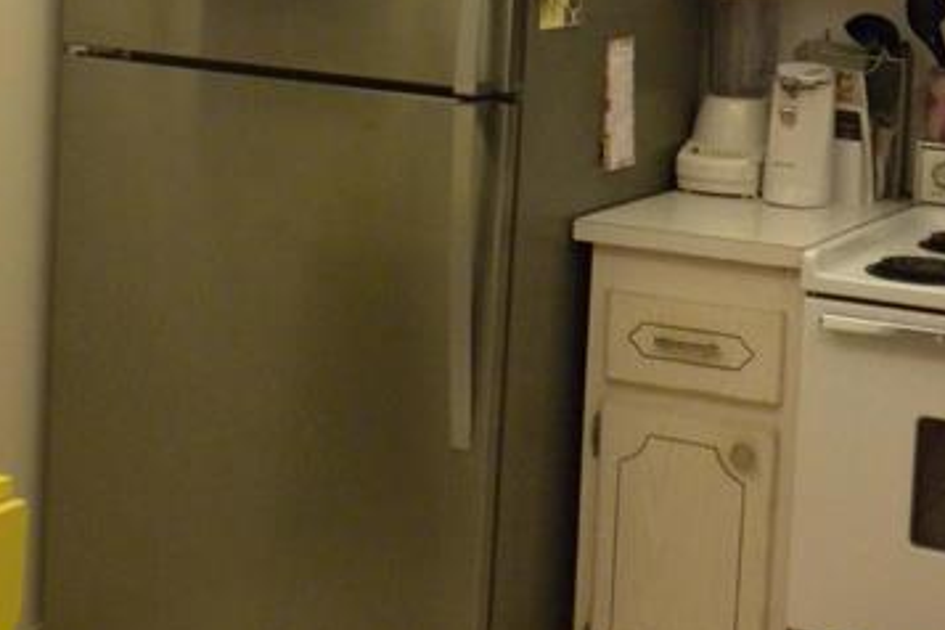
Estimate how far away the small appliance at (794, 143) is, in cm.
370.0
